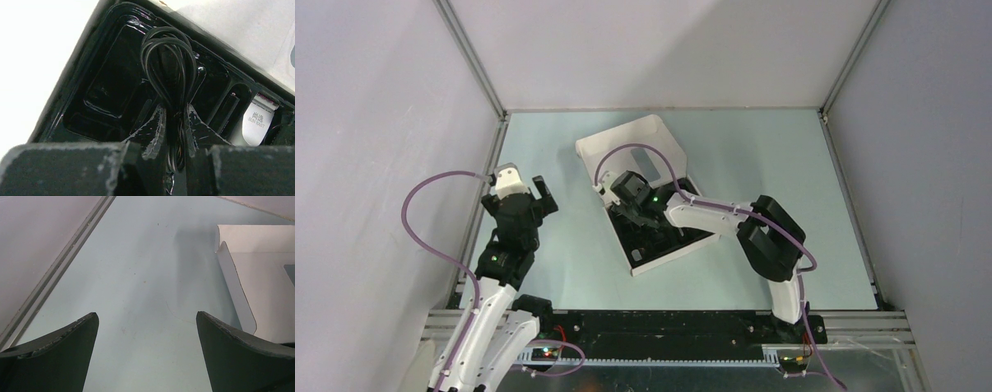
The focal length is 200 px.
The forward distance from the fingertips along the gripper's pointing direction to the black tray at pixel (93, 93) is 2.2 cm.
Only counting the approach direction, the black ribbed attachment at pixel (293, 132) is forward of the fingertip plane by 1.0 cm.
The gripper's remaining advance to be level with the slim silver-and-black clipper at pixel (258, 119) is 1.7 cm.
